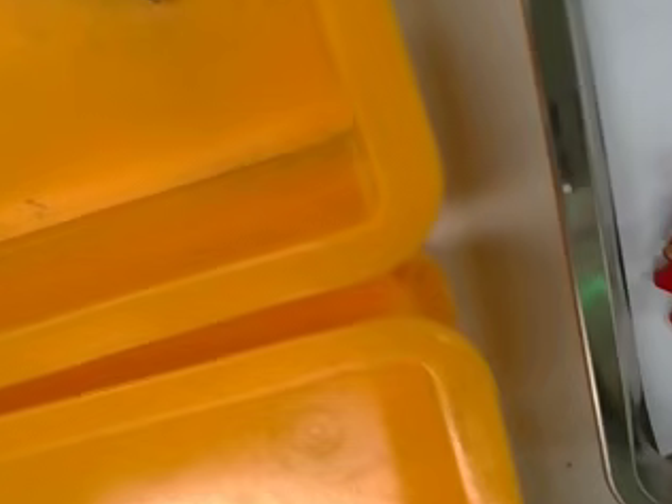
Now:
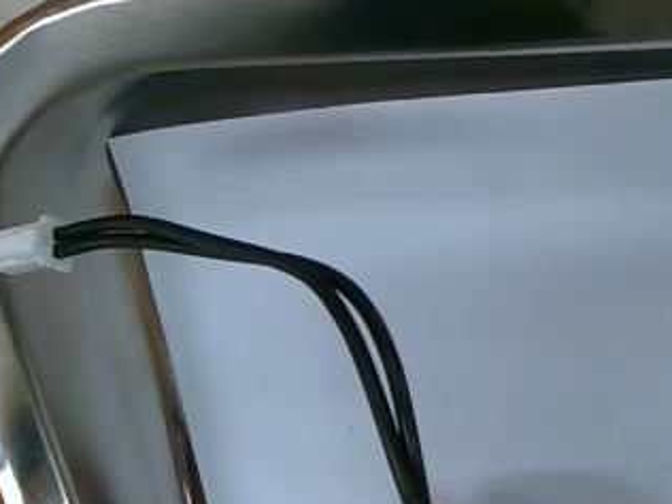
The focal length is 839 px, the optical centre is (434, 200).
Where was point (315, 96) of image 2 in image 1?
out of view
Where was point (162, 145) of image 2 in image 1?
out of view
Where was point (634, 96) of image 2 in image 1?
out of view
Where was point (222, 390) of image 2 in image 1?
[616, 55]
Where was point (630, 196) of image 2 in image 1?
out of view
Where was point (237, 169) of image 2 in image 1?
out of view
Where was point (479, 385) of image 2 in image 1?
out of view
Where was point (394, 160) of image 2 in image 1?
out of view
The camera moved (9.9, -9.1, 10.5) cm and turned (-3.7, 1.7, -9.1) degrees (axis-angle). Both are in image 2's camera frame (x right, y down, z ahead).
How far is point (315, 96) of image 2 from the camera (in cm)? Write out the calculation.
Match in image 1: out of view, so can't triangulate
Estimated depth ≈ 13.5 cm
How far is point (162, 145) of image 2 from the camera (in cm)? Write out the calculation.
Match in image 1: out of view, so can't triangulate
Estimated depth ≈ 13.9 cm
